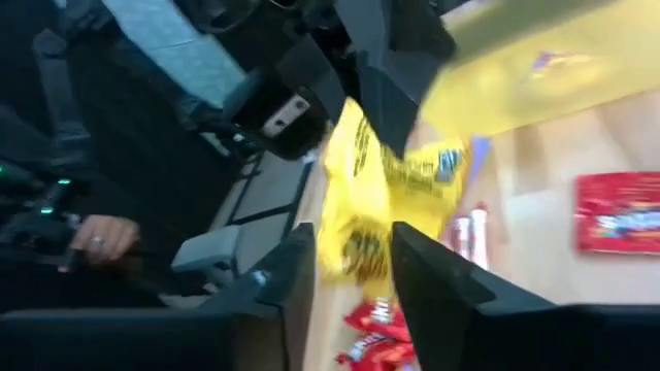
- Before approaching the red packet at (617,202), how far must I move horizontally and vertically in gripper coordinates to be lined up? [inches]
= right 8.0, down 1.7
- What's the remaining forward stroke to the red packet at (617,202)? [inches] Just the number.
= 5.2
